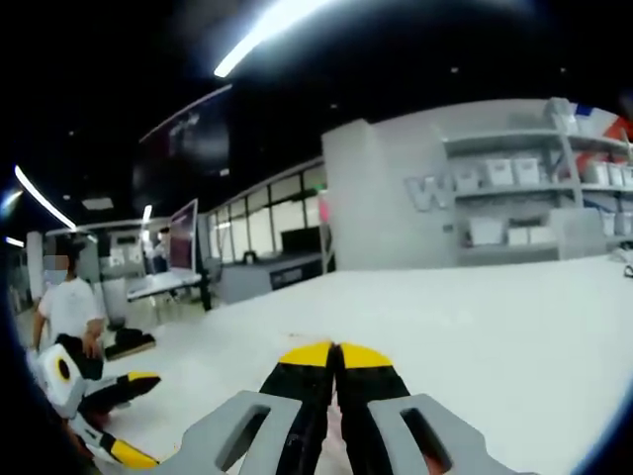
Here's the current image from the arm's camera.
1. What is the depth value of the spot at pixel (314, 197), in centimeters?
392.5 centimeters
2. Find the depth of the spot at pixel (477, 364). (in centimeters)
22.1 centimeters
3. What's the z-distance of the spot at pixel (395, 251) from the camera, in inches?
103.1 inches
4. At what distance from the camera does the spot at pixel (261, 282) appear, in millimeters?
2307 millimeters
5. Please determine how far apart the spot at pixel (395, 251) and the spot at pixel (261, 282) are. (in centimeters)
168.9 centimeters
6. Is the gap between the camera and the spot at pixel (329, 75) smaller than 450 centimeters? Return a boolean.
True
